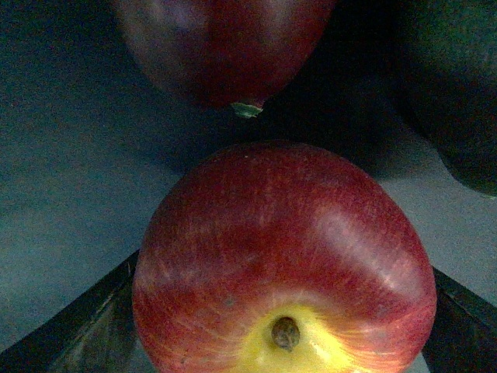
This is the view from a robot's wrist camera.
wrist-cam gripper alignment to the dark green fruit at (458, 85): 4.3 cm right / 5.5 cm up.
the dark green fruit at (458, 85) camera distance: 7.3 cm.
